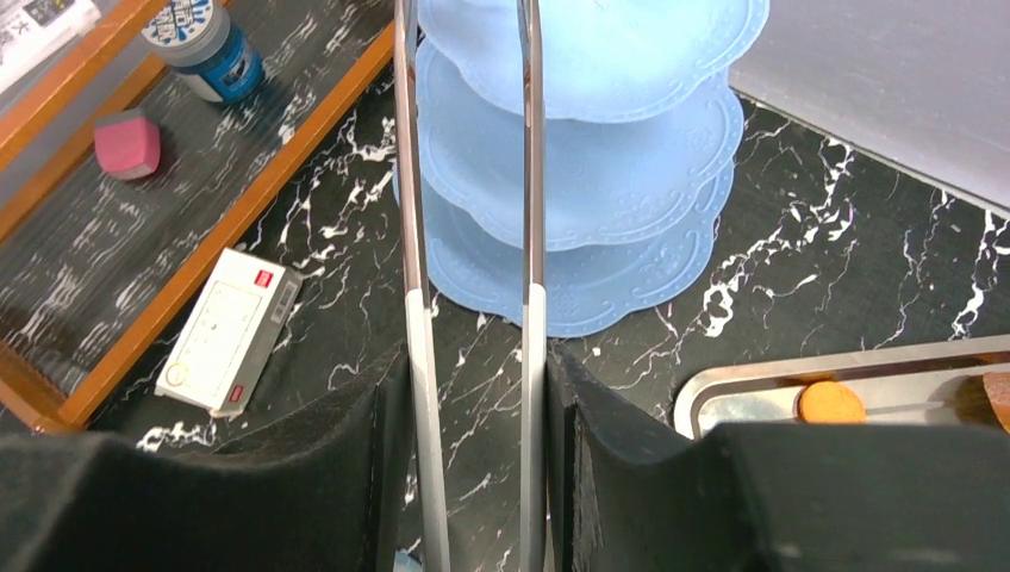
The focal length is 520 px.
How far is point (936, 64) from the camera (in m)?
0.348
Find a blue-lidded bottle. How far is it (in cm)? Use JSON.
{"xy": [194, 36], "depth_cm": 38.4}
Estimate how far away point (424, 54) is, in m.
0.302
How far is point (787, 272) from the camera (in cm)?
39.6
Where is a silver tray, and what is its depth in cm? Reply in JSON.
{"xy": [916, 381], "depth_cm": 36.7}
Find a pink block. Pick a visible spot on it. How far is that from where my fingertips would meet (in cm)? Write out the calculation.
Where the fingertips would meet: at (478, 352), depth ~ 14.9 cm
Pink block: at (128, 137), depth ~ 41.9 cm
Forward = object depth - fingertip depth = 41.9 - 14.9 = 27.0 cm
Right of the fingertips ~ -30.3 cm
Down from the fingertips ~ -14.4 cm
Distance = sqrt(forward**2 + right**2 + down**2) = sqrt(27.0**2 + (-30.3)**2 + (-14.4)**2) = 43.1 cm
